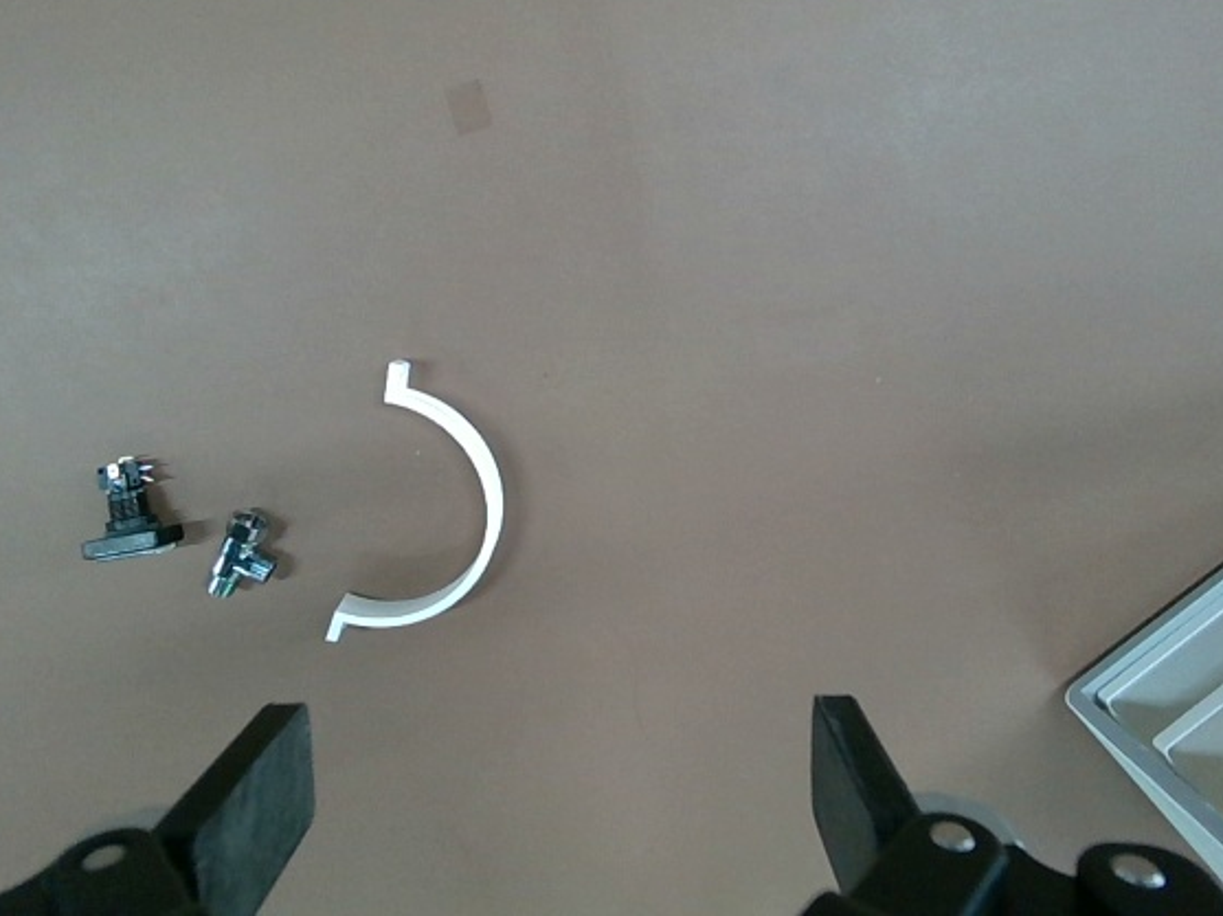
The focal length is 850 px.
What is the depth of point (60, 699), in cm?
59.6
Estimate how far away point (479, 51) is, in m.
0.525
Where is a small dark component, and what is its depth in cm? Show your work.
Pixel: (137, 532)
Endpoints: (131, 458), (131, 554)
Span in pixels = 554 - 458 = 96 px
Real span ≈ 6.4 cm
Depth = focal length × real span / span in pixels = 850 × 6.4 / 96 = 56.7 cm
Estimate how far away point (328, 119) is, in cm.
53.2
